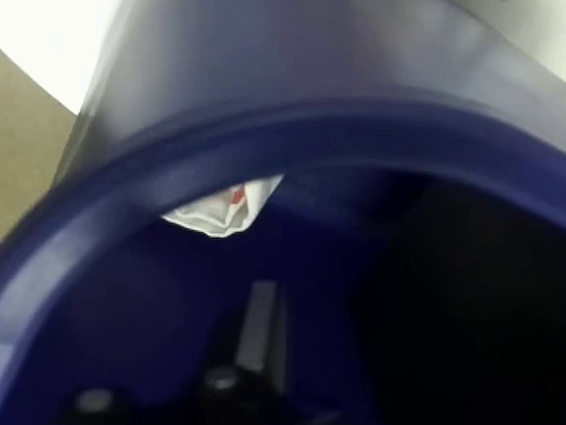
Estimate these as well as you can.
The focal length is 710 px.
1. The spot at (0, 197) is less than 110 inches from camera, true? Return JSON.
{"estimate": true}
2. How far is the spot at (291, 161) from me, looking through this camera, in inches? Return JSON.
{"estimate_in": 4.8}
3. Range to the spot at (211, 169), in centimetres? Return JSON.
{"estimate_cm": 12.2}
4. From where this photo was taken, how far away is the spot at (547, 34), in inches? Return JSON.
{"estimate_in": 18.4}
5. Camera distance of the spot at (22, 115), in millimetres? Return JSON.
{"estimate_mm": 1376}
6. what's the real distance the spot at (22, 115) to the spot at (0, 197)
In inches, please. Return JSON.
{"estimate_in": 7.5}
